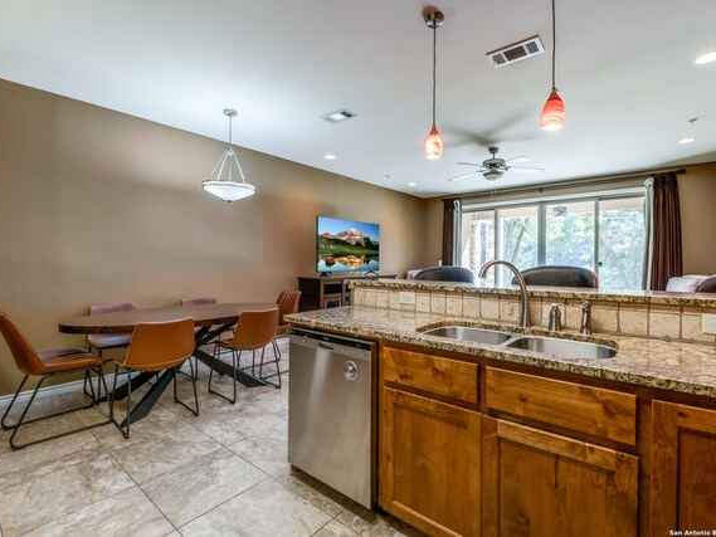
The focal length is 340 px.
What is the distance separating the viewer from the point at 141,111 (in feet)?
11.5

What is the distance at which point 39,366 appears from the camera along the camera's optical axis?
7.66 ft

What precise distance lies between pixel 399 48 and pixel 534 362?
2247 millimetres

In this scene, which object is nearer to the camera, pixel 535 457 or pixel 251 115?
pixel 535 457

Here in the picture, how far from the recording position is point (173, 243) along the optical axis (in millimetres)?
3927

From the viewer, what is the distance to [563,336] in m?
1.45

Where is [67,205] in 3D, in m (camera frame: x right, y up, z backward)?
(-2.65, 0.58, -3.26)

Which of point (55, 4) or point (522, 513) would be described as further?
point (55, 4)

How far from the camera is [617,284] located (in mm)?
5694

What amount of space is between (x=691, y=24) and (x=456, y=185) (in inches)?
176

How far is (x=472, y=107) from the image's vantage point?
10.5ft

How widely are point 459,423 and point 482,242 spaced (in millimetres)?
6444

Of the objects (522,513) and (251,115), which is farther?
(251,115)

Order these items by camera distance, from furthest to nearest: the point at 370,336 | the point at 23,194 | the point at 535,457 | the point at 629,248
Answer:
the point at 629,248, the point at 23,194, the point at 370,336, the point at 535,457

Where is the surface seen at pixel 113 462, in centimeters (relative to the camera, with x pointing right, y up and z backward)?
(-144, -115, -210)

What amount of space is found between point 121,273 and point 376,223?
13.6 ft

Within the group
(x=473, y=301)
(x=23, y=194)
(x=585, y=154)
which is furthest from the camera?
(x=585, y=154)

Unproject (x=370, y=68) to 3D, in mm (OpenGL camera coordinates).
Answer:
(102, 1537, -2623)

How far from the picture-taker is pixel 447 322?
1.77m

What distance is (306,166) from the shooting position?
5.25m

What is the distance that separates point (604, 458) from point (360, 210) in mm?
5507

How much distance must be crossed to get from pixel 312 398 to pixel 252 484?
0.60m

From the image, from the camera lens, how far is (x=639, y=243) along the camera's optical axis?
542 centimetres
